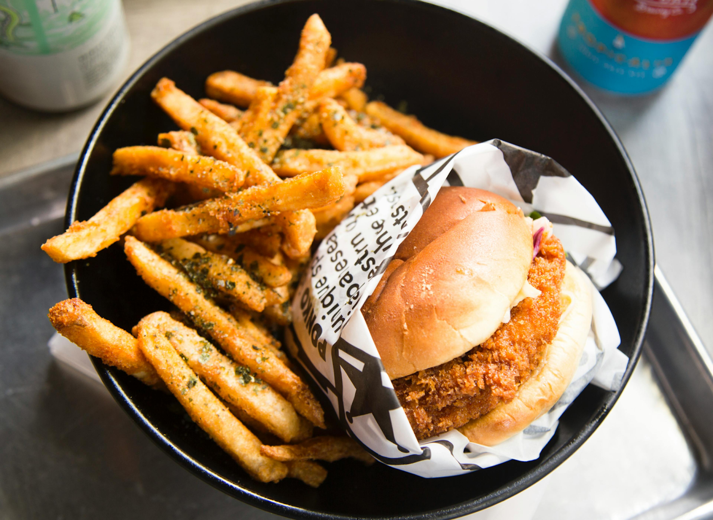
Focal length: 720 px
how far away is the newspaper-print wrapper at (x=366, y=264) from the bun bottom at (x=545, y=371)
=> roughly 8.9 cm
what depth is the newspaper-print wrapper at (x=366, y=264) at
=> roughly 31.9 cm
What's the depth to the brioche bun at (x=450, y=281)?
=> roughly 28.9 cm
